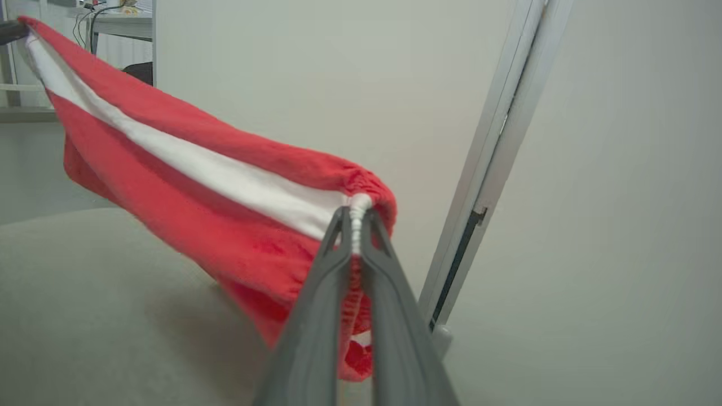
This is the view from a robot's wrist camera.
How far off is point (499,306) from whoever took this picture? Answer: 20.1 in.
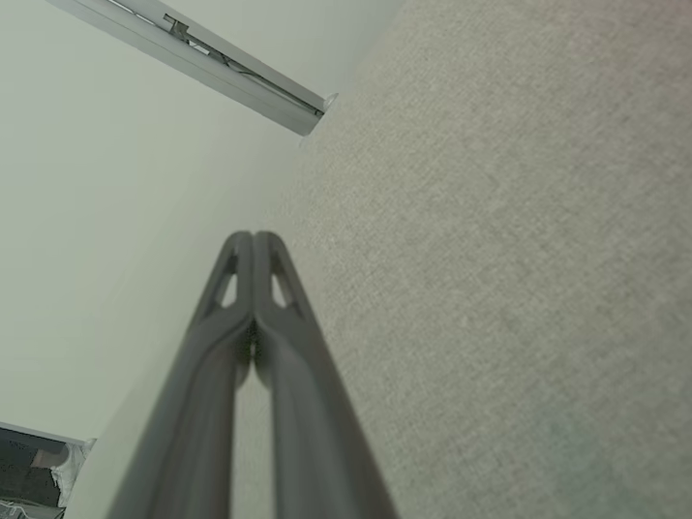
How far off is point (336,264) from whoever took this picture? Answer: 11.0 in.
